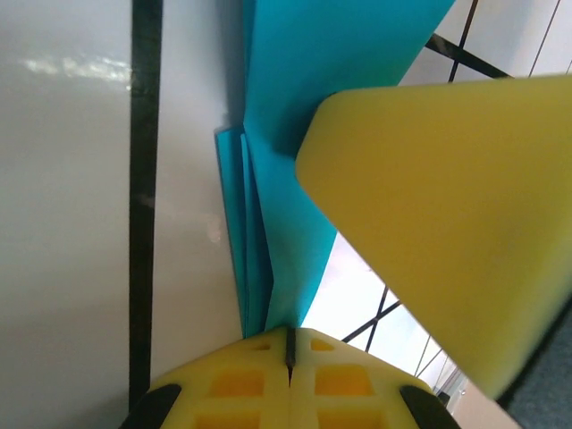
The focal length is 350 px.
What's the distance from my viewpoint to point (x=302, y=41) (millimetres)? Along the camera's viewing axis, point (x=302, y=41) is 57 mm out.
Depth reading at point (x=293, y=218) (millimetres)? The depth of point (x=293, y=218) is 75 mm.
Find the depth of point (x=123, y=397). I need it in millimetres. From where the picture was taken, point (x=123, y=397) is about 63 mm away.
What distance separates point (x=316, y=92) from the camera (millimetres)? The z-distance from the camera to point (x=316, y=92) is 63 mm.
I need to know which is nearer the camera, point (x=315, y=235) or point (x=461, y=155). Between point (x=315, y=235) and point (x=461, y=155), the one more in the foreground is point (x=461, y=155).
